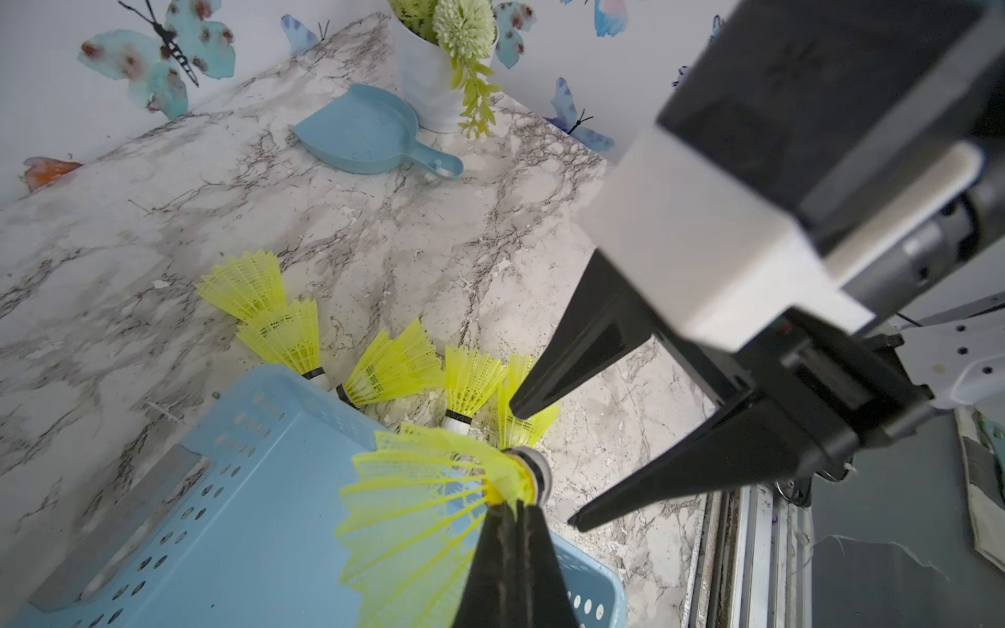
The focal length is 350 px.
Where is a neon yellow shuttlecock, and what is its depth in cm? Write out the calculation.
Pixel: (242, 286)
Opposite edges: (231, 257), (251, 318)
Span in pixels = √((251 - 231)² + (318 - 257)²) = 64 px
Physical span ≈ 5.3 cm
Distance from the camera = focal length · physical span / span in pixels = 350 · 5.3 / 64 = 29.0 cm
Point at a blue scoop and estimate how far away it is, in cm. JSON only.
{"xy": [357, 134], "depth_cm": 45.0}
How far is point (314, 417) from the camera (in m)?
0.303
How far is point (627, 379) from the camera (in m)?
0.415
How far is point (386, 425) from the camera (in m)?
0.321
